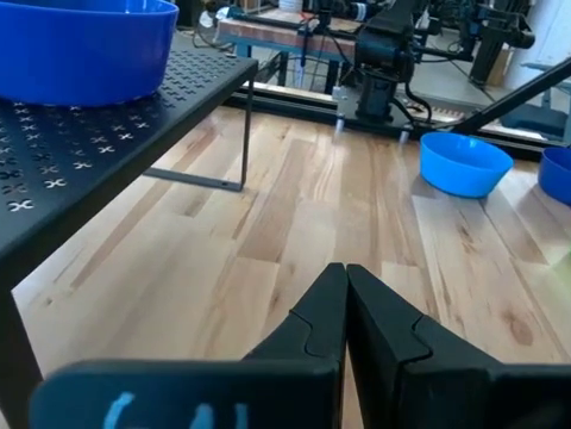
1. I need to know which is nearer the camera, point column 5, row 281 or point column 67, row 182.
point column 5, row 281
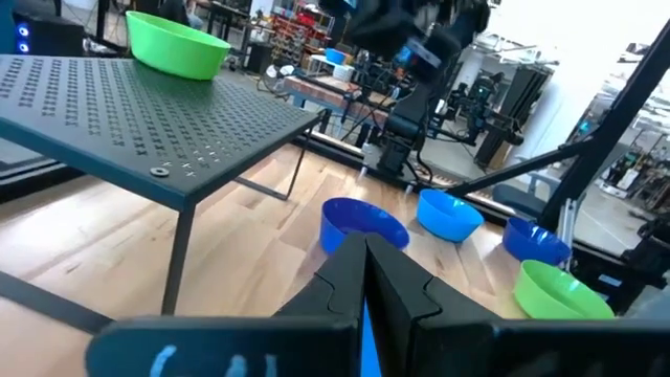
2. I need to know which is nearer the camera, point column 339, row 297 or point column 231, row 244.
point column 339, row 297
